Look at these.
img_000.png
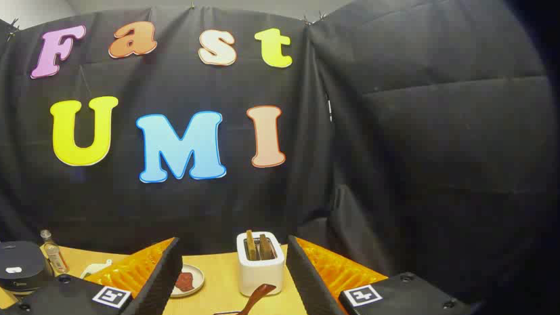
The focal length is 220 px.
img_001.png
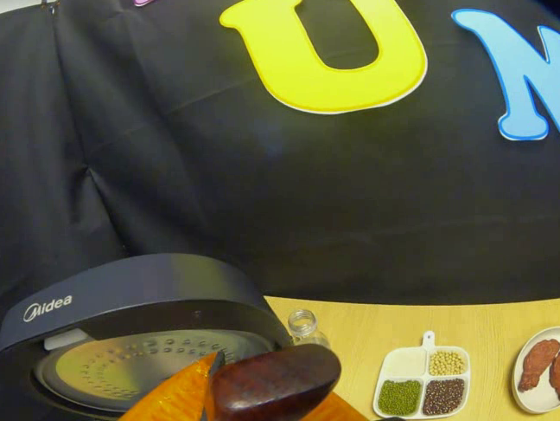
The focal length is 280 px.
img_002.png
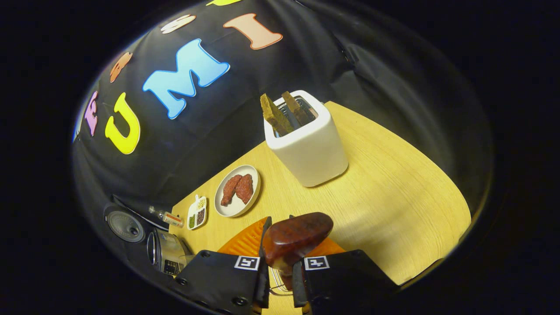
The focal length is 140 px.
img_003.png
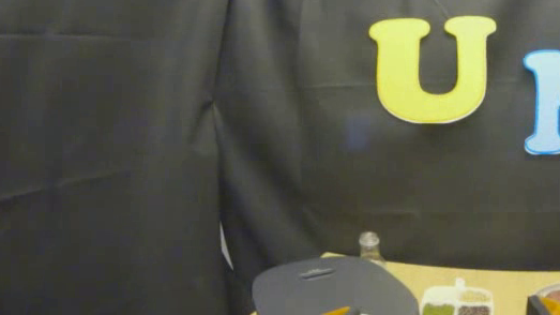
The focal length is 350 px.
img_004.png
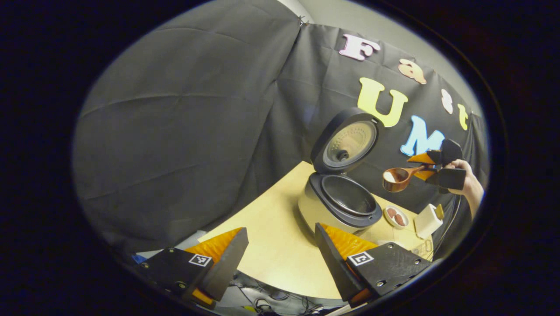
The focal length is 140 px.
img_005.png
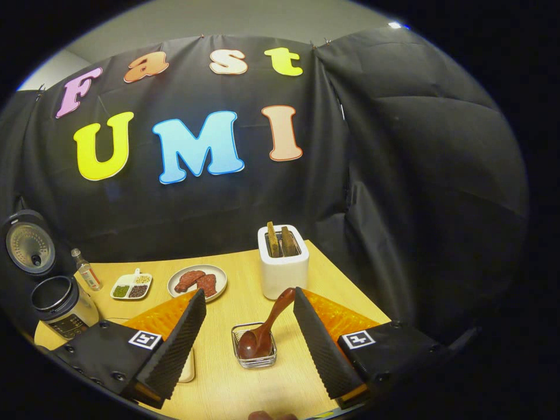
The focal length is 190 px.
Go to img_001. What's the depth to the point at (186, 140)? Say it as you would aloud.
five hundred eighty-two millimetres
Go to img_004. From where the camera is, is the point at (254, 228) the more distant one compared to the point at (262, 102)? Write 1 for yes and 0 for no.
0
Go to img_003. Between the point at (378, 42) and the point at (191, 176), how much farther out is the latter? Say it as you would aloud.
one hundred eighty-four millimetres
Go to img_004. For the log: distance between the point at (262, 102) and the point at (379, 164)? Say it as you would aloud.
nine hundred one millimetres
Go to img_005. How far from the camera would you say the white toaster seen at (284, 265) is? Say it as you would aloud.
four hundred thirty-one millimetres
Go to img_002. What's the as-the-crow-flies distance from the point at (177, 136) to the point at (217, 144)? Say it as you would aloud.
two hundred twelve millimetres
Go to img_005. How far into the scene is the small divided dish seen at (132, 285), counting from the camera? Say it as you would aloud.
four hundred forty-six millimetres
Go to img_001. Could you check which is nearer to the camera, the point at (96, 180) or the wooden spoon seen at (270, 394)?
the wooden spoon seen at (270, 394)
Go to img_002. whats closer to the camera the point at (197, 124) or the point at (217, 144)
the point at (197, 124)
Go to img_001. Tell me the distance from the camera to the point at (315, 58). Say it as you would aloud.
three hundred eighty-two millimetres
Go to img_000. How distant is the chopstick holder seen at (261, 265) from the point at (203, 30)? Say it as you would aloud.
one thousand one hundred thirty-six millimetres
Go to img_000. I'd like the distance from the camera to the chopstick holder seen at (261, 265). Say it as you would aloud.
four hundred ninety-six millimetres
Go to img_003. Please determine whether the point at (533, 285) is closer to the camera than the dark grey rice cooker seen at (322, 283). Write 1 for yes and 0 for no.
0
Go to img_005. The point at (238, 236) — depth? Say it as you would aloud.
eight hundred twenty-nine millimetres
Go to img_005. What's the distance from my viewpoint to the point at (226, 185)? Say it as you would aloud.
seven hundred fifty-eight millimetres
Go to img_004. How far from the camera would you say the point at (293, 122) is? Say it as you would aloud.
nine hundred twelve millimetres
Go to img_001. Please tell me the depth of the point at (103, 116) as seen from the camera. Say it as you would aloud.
six hundred three millimetres
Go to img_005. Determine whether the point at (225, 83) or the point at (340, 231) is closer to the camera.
the point at (225, 83)
